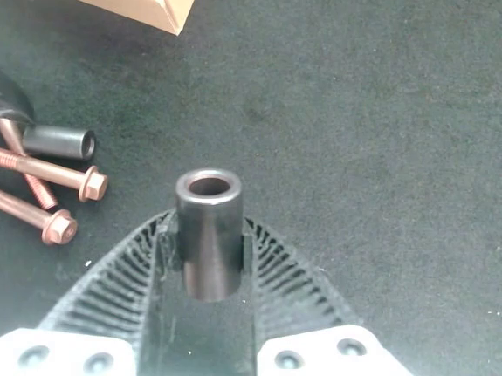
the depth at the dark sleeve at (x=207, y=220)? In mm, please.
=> 114 millimetres
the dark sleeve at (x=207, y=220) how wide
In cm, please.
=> 2.0 centimetres
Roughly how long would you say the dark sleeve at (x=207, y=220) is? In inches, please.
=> 1.7 inches
